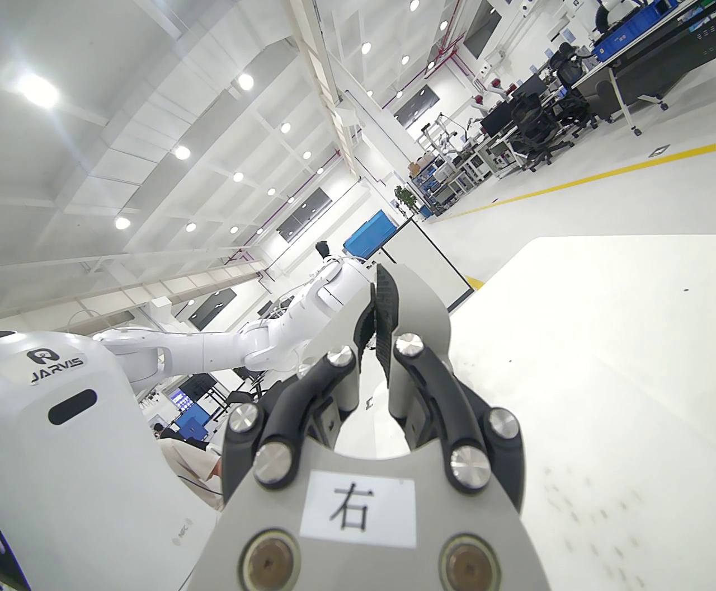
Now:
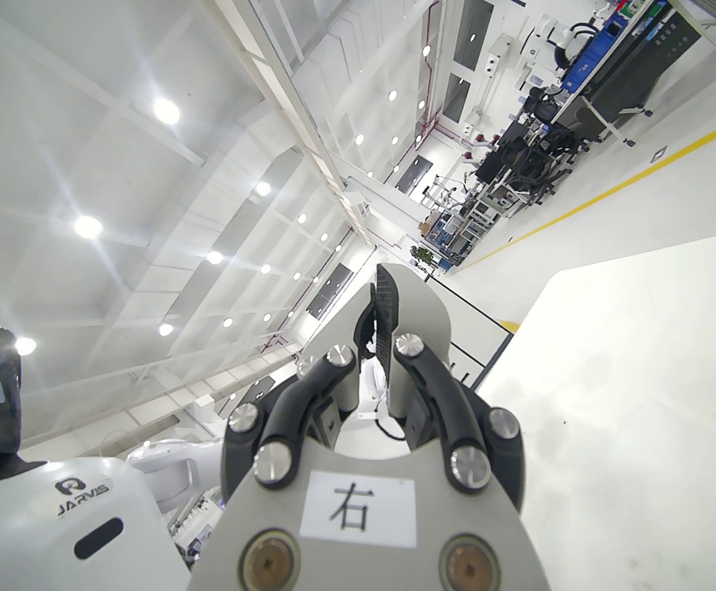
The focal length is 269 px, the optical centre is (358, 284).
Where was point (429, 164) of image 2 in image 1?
[436, 99]
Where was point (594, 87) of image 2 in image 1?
[623, 62]
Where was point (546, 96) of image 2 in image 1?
[574, 57]
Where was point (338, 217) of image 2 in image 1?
[325, 136]
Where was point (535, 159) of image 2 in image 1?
[543, 123]
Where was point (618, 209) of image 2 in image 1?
[601, 194]
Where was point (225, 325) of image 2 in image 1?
[187, 229]
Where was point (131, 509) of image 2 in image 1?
[105, 383]
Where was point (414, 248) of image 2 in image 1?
[399, 189]
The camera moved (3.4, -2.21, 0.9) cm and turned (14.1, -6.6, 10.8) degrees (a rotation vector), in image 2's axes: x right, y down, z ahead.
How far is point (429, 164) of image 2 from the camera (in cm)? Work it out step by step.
Match in image 1: (436, 99)
Lens distortion: small
Corrected for the turn = (436, 99) rotated by (-14.1, 6.6, -10.8) degrees = (431, 167)
Parallax in y = 167 - 164 = 3 px, too small to triangulate
Depth ~ 609.9 cm
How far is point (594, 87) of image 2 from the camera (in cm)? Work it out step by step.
Match in image 1: (623, 62)
Lens distortion: too large to triangulate
Depth ~ 200.6 cm
